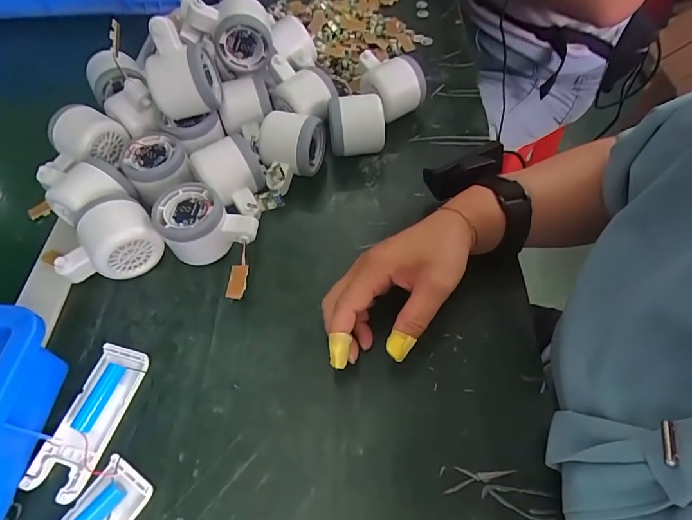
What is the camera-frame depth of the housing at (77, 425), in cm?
30.1
